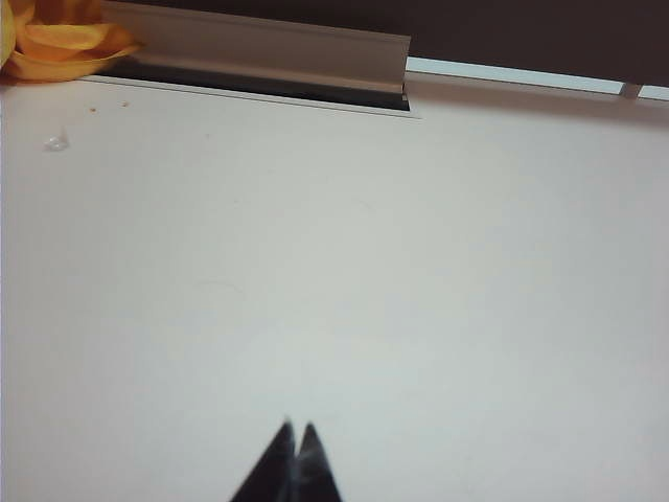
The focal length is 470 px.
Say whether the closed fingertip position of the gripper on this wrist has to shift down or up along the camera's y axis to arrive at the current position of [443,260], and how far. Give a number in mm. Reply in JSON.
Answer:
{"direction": "up", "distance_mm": 32}

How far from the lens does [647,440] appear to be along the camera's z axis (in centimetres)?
23.2

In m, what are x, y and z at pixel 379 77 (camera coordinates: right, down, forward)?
(0.046, -0.219, 0.598)

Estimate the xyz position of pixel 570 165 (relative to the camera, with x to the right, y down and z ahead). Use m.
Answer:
(0.221, -0.084, 0.464)

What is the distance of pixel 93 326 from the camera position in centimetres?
25.1

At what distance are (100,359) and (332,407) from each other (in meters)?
0.117

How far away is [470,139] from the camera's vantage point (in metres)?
0.490

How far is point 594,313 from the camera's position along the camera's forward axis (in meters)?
0.301

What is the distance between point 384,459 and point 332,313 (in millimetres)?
90

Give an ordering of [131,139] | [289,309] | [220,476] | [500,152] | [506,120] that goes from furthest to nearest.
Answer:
1. [506,120]
2. [500,152]
3. [131,139]
4. [289,309]
5. [220,476]

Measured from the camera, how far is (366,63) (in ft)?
1.928

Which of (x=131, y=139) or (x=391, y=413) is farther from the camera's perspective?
(x=131, y=139)

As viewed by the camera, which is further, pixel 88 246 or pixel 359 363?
pixel 88 246

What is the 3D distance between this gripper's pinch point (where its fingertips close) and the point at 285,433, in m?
0.129

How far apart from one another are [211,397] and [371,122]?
13.83 inches

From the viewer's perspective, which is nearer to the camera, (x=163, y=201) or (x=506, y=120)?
(x=163, y=201)

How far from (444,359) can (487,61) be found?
489mm

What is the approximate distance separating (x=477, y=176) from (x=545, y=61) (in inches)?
11.52

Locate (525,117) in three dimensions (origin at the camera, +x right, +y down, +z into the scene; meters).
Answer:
(0.210, -0.156, 0.551)

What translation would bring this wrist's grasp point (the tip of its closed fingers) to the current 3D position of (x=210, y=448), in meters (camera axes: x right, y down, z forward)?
(-0.048, 0.047, 0.111)

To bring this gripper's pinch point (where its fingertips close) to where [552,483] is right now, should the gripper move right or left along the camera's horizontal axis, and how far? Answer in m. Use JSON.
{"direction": "right", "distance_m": 0.101}

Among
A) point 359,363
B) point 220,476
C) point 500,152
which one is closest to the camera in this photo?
point 220,476

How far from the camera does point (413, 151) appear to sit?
0.454m

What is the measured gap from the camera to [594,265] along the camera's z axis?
0.341 metres

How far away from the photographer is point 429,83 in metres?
0.615

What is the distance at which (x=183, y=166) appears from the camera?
38.8 cm

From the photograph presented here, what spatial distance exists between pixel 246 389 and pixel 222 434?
0.081 feet
